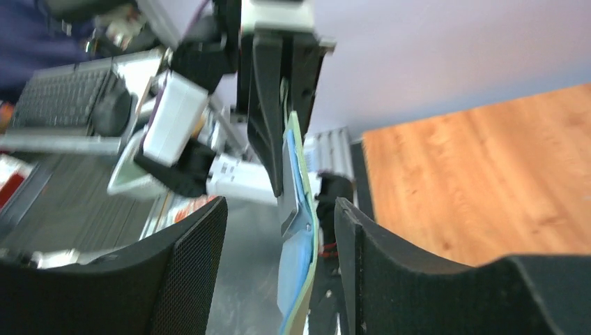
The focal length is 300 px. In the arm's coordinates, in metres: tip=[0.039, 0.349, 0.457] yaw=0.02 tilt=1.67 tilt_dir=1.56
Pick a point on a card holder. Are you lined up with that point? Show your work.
Card holder: at (299, 230)
Going straight down, the gripper lands at: (303, 248)
Offset right in the image ≈ -0.004 m
Offset up in the image ≈ 0.017 m
Image right, in the arm's axes = (cos(yaw), sin(yaw)) = (cos(0.02), sin(0.02)) = (1.000, 0.020)
Image up, in the arm's axes = (-sin(yaw), cos(yaw)) = (-0.020, 1.000)
Move = offset right * image right + offset up * image up = -0.004 * (1.000, 0.020) + 0.017 * (-0.020, 1.000) = (-0.004, 0.017) m
New position = tip + move = (0.039, 0.349) + (-0.004, 0.017) = (0.035, 0.366) m
Length of the move = sqrt((-0.004)^2 + 0.017^2) = 0.017 m
Lined up (within 0.02 m)? 0.017 < 0.02, so yes
